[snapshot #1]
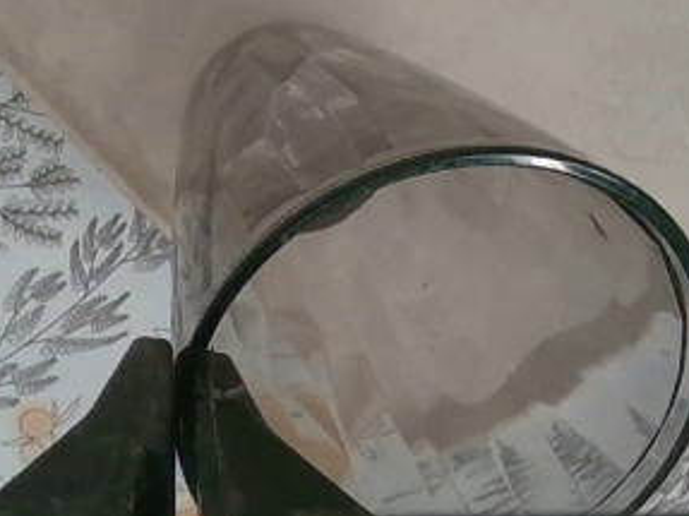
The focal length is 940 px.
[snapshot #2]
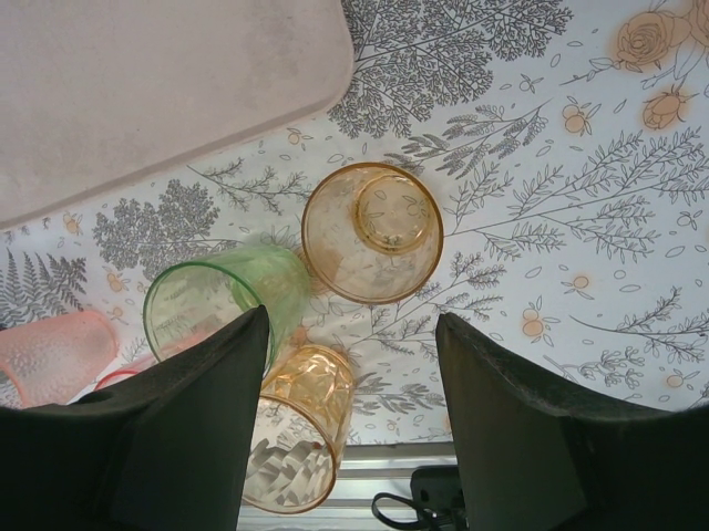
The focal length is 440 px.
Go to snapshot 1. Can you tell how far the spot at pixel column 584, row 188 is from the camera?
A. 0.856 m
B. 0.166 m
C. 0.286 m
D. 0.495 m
B
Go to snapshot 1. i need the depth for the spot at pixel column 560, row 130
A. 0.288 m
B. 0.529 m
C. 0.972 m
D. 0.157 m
A
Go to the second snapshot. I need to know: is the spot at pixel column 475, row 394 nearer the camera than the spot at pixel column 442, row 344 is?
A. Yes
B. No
A
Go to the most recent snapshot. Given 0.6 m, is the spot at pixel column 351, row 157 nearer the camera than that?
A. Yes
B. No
A
